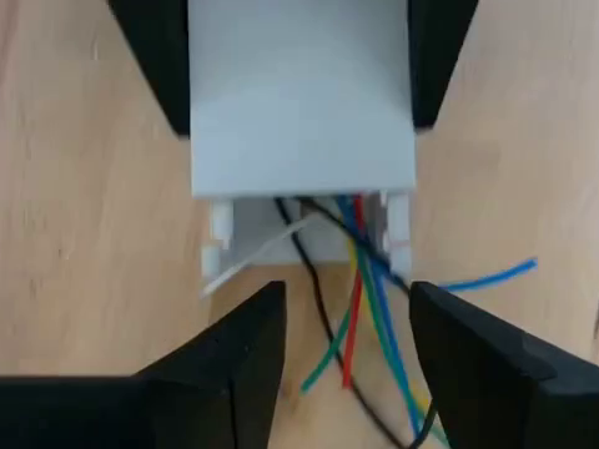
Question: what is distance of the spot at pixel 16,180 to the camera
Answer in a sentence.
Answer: Looking through the camera, the spot at pixel 16,180 is about 139 mm away.

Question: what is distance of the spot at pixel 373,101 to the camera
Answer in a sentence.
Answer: Looking through the camera, the spot at pixel 373,101 is about 96 mm away.

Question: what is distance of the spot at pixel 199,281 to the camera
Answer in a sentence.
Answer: Looking through the camera, the spot at pixel 199,281 is about 141 mm away.

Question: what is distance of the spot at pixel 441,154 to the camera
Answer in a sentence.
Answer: Looking through the camera, the spot at pixel 441,154 is about 147 mm away.

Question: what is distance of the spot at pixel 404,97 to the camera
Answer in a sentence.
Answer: Looking through the camera, the spot at pixel 404,97 is about 96 mm away.

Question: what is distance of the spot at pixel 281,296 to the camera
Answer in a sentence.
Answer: Looking through the camera, the spot at pixel 281,296 is about 92 mm away.

